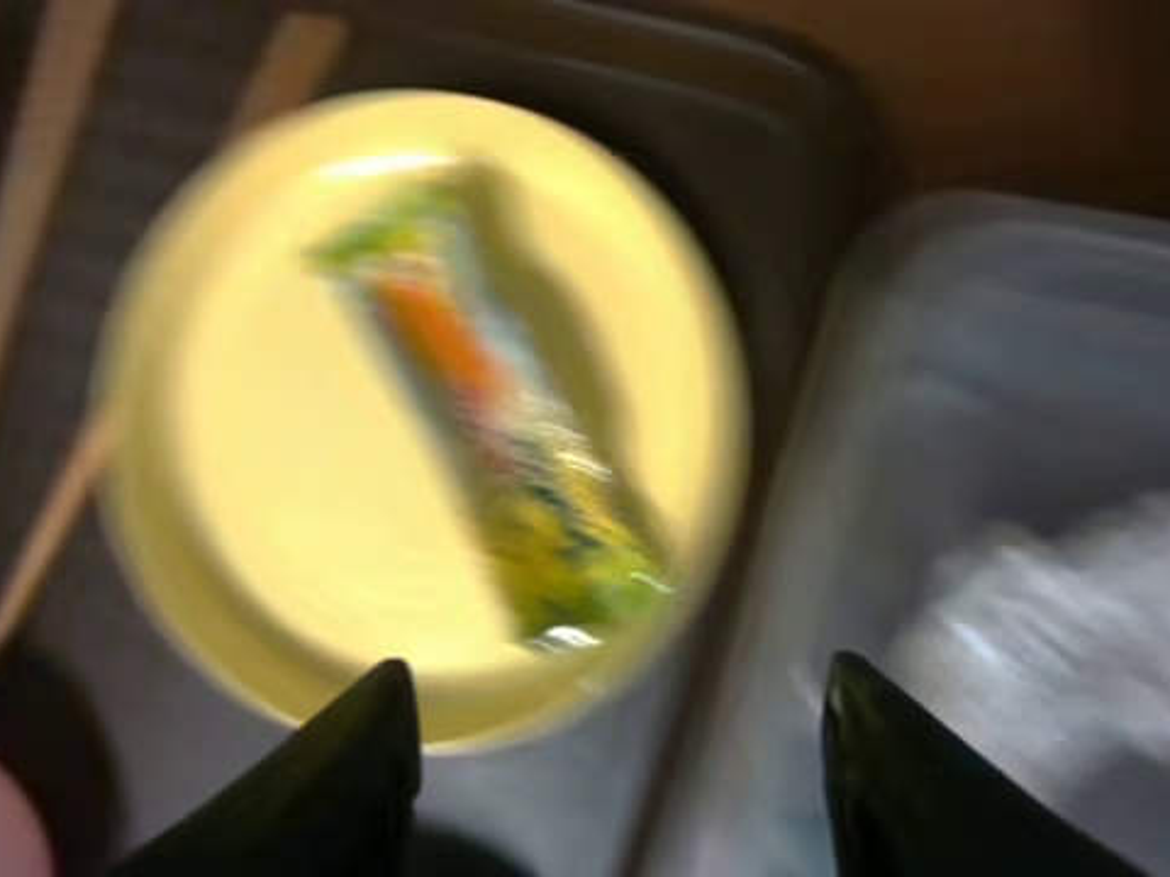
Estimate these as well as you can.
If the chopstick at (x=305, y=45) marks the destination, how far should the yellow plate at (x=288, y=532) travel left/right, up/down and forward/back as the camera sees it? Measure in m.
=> right: 0.004 meters, then up: 0.155 meters, then forward: 0.003 meters
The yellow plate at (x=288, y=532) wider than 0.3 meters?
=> no
